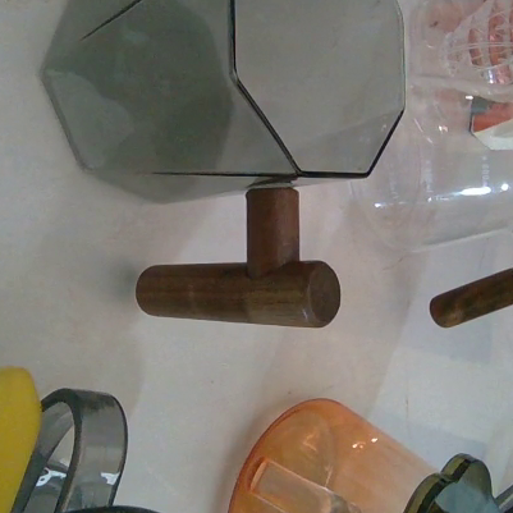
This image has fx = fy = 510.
The gripper must shift which way to line up with the grey dripper @ <236, 54>, left or right?
[a] right [b] left
b
What advance is still needed to bring the fingertips level with the grey dripper @ <236, 54>?
[a] 53 millimetres [b] 25 millimetres
a
